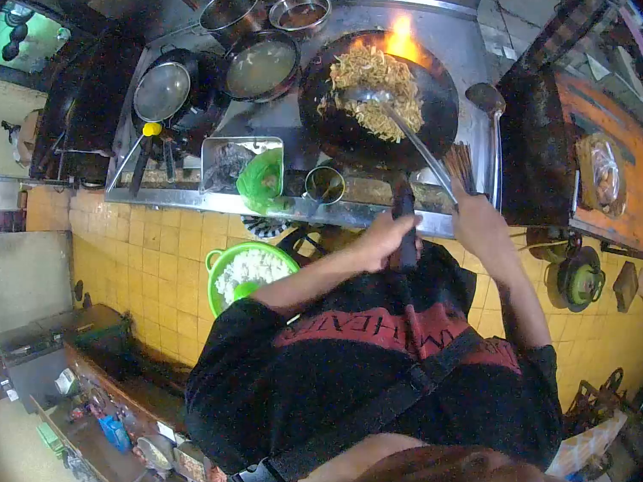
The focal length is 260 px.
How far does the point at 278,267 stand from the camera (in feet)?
2.696

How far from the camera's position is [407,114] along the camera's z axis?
574 millimetres

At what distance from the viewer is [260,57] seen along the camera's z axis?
0.690 metres

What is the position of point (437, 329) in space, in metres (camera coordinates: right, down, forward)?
(0.122, 0.092, 0.246)

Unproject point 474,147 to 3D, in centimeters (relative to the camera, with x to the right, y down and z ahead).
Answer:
(45.2, -27.1, 64.2)

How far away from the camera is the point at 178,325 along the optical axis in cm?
160.0

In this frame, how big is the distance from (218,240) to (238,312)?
49.98 inches

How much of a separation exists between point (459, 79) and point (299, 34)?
53.6cm

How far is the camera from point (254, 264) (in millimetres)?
842

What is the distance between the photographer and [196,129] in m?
0.749

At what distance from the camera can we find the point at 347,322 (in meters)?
0.268

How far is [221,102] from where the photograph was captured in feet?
2.409

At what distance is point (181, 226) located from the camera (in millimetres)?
1574

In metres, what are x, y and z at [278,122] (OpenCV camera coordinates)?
(-0.128, -0.360, 0.732)
